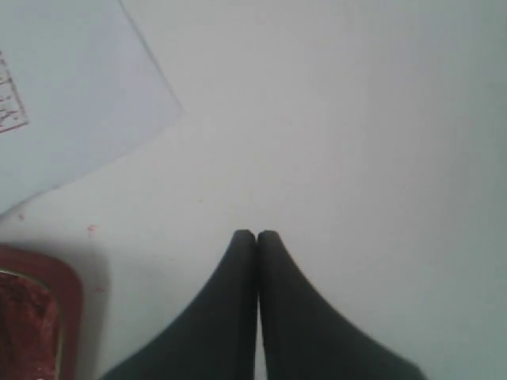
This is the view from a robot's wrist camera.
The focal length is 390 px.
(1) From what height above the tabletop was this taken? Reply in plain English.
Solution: It's 0.200 metres up.
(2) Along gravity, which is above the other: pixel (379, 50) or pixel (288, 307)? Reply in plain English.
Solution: Pixel (288, 307) is higher.
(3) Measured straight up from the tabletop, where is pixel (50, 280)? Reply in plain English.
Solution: Its height is 0.017 metres.
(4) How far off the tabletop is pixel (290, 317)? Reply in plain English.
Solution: It's 0.132 metres up.
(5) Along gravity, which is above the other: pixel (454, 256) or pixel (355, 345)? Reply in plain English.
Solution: Pixel (355, 345) is higher.
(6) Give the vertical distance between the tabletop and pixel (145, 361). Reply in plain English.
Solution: It's 0.146 metres up.
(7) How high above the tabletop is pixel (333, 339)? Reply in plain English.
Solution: Its height is 0.139 metres.
